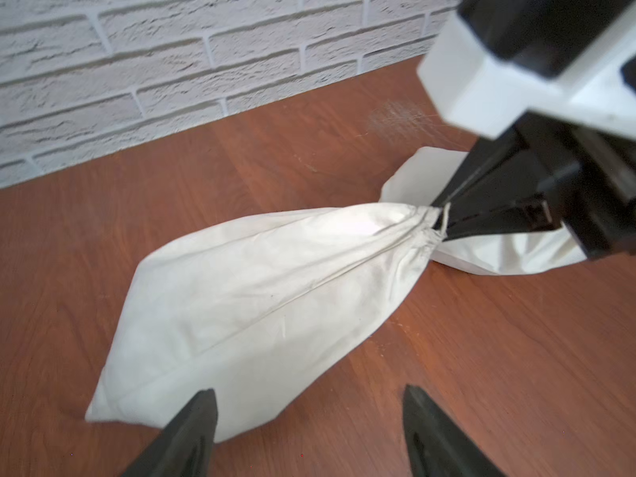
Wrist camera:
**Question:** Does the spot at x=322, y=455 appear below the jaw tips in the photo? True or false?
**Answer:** true

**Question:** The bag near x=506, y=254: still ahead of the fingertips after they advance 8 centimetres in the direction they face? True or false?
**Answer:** true

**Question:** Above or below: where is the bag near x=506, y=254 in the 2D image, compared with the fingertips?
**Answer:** above

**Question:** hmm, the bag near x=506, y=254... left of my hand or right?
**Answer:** right

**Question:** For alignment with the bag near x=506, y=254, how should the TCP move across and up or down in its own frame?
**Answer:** right by 18.1 centimetres, then down by 3.0 centimetres

